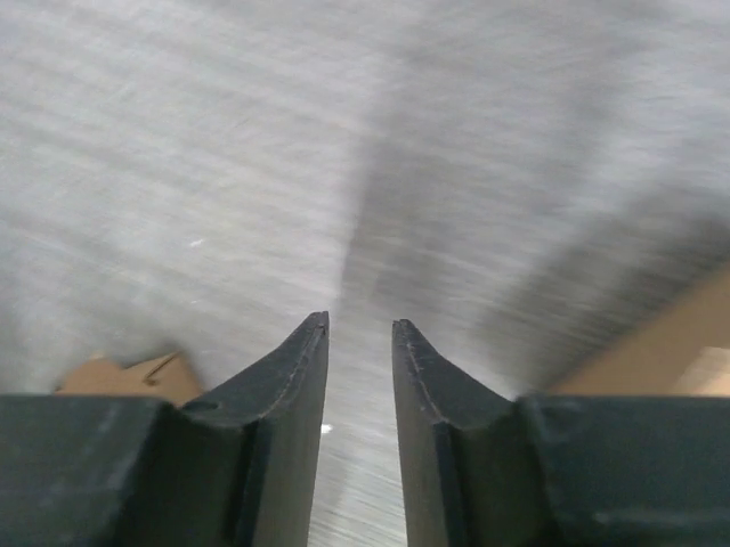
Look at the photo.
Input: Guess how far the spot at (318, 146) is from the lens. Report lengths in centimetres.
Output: 16.2 cm
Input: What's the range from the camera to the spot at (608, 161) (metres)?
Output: 0.146 m
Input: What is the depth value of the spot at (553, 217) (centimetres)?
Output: 15.4 cm
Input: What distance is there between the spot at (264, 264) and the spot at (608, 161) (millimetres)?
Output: 130 mm
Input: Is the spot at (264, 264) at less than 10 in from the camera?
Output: Yep
